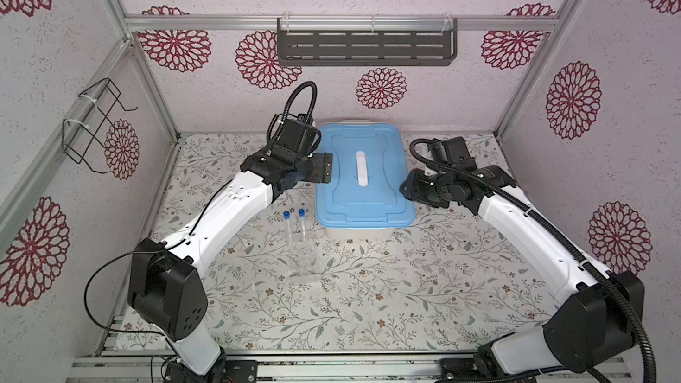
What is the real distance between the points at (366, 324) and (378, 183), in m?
0.343
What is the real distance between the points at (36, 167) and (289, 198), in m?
0.609
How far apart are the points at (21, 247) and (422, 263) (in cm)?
88.7
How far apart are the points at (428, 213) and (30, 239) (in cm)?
95.5
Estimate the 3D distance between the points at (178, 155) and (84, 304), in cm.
82.2
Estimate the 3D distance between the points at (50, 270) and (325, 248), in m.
0.622
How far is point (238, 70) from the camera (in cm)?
108.2
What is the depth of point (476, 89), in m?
1.149
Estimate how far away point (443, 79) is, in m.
1.121
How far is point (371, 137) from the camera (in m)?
0.986
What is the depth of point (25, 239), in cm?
65.6
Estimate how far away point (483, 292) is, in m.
0.882
